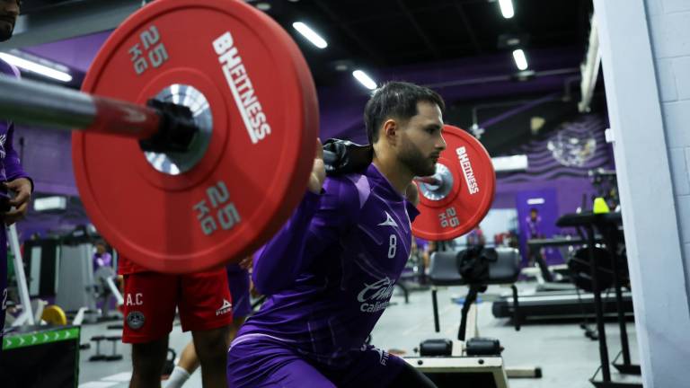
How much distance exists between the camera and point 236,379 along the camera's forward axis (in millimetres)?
1339

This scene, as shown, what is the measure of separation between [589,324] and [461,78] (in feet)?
25.2

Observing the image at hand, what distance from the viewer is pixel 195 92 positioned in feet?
2.64

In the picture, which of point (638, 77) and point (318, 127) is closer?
point (318, 127)

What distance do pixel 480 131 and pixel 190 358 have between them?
32.3ft

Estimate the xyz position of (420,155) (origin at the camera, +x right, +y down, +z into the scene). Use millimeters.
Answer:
(219, -112, 1566)

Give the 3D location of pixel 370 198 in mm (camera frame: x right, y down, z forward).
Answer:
(67, 13, 1409)

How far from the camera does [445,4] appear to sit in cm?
893

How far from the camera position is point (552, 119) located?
11836 millimetres

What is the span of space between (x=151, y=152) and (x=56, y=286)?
8851 millimetres

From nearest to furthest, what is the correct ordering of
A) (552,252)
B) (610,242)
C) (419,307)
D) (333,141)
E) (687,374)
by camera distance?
(333,141)
(687,374)
(610,242)
(419,307)
(552,252)

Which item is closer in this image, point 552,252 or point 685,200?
point 685,200

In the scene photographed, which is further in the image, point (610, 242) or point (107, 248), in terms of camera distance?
point (107, 248)

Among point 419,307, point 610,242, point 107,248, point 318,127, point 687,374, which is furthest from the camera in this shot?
point 107,248

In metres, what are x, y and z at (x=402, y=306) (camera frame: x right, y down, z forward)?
(0.83, 1.65, 7.82)

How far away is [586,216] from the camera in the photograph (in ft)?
9.31

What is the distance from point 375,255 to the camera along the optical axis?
1.38m

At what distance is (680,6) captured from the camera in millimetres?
2258

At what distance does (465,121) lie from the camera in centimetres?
1216

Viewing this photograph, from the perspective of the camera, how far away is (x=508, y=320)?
5953 millimetres

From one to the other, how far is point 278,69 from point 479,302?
7.45 m

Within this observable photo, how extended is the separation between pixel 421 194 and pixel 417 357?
0.92 m

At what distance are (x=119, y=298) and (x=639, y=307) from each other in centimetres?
717
